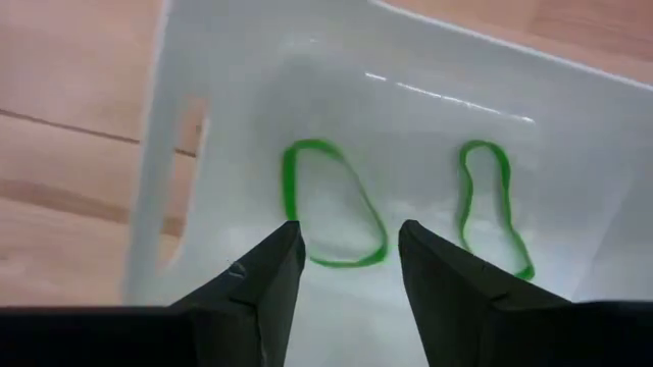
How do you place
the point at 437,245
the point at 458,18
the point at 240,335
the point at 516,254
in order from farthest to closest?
the point at 516,254
the point at 458,18
the point at 437,245
the point at 240,335

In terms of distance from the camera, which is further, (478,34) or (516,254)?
(516,254)

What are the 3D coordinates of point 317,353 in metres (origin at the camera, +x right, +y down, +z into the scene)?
(-0.004, 0.098, 0.191)

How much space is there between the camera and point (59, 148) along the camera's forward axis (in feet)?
0.552

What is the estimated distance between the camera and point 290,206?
0.169 meters

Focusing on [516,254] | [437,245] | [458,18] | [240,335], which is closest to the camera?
[240,335]

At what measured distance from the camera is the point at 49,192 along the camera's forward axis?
174 millimetres

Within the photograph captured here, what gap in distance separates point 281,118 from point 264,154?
0.019 meters

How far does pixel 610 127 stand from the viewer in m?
0.151

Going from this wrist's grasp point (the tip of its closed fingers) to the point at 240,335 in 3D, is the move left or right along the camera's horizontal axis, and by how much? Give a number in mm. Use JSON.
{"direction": "left", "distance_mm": 23}

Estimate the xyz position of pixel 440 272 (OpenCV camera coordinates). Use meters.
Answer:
(0.027, 0.021, 0.078)

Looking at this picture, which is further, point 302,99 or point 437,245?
point 302,99

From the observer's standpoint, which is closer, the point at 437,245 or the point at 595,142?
the point at 437,245

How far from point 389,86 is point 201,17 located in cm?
9.1

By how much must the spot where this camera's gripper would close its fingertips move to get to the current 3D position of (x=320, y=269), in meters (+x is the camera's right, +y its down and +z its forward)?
(-0.013, 0.026, 0.063)

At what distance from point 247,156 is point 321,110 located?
0.043 meters

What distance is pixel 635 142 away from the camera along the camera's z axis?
0.497 ft

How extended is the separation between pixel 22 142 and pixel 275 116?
5.19 inches

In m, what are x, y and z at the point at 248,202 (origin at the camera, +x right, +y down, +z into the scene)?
(-0.039, 0.010, 0.170)

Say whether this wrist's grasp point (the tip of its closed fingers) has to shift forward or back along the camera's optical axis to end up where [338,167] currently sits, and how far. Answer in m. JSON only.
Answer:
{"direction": "forward", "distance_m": 0.054}

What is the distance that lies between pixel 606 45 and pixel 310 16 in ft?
0.433

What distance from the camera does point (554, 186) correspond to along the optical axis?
0.517 ft

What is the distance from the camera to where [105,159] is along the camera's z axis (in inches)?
6.64

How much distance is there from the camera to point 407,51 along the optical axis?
0.150 m

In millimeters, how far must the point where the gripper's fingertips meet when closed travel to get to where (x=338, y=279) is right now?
71

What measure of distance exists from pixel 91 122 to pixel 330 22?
127 mm

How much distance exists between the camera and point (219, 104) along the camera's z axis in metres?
0.159
